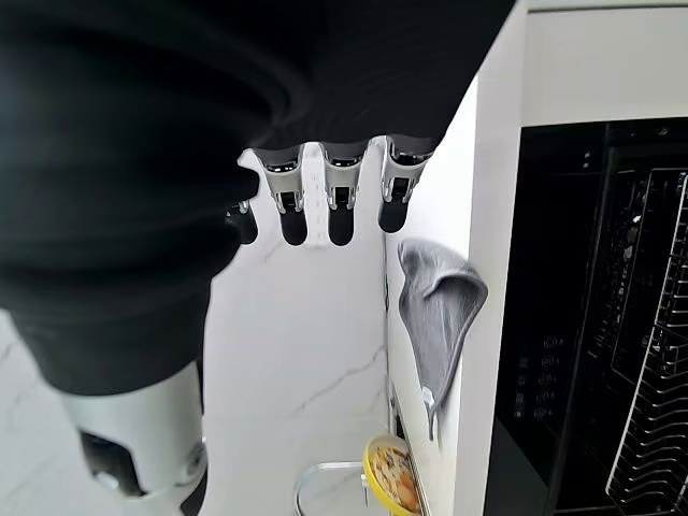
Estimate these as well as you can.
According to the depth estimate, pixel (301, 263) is 72.6 cm from the camera.
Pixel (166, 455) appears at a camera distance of 7.0 cm.
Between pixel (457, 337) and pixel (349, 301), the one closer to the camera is pixel (457, 337).
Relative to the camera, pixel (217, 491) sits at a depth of 86.8 cm.
